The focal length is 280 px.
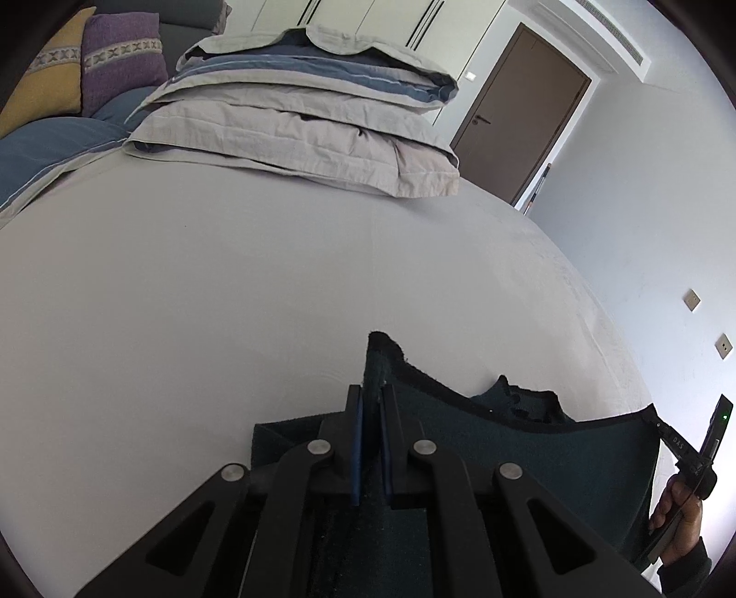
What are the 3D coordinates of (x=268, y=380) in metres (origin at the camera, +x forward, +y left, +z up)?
(0.193, 0.073, -0.046)

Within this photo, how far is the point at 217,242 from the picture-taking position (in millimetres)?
271

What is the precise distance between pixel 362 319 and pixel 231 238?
175 mm

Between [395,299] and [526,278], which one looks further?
[526,278]

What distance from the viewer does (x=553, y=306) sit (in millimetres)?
512

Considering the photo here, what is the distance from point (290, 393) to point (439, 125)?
96.02 inches

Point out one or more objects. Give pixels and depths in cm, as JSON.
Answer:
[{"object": "dark green garment", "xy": [552, 460], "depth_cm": 21.9}, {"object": "folded duvet", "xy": [313, 115], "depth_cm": 42.8}, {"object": "grey bed sheet", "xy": [207, 285], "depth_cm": 22.8}]

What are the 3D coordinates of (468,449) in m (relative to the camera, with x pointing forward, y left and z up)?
(0.199, -0.081, -0.106)

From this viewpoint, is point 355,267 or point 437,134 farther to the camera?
point 437,134

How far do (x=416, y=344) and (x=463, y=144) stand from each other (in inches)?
93.68

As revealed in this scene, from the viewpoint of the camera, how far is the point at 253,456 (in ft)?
0.481

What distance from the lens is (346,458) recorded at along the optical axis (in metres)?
0.076

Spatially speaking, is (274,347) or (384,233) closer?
(274,347)

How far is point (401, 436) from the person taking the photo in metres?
0.086

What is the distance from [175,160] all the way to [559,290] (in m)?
0.912

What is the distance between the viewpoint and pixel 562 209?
1772 mm

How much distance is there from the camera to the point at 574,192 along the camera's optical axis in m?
1.642

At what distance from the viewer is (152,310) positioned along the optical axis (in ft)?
0.615
